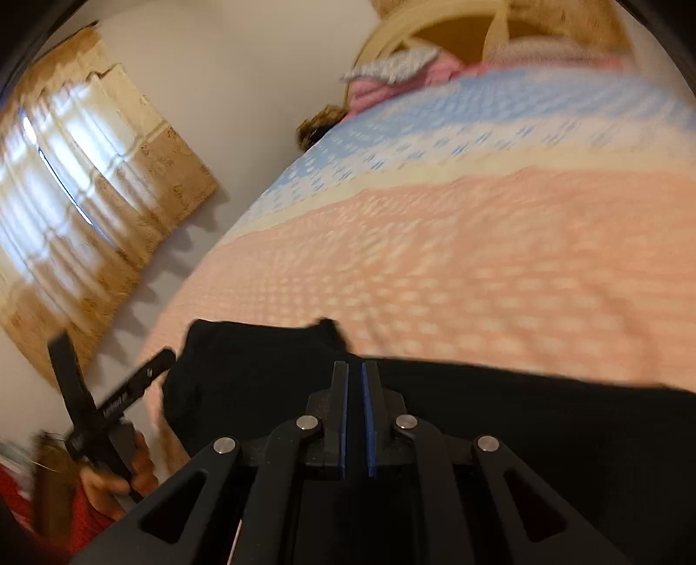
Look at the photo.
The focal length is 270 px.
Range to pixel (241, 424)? 7.4 inches
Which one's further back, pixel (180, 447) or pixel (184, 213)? pixel (184, 213)
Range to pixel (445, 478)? 2.0 inches
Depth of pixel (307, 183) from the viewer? 23.1 inches
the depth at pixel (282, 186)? 28.5 inches
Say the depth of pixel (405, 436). 2.8 inches
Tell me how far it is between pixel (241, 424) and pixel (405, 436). 6.7 inches
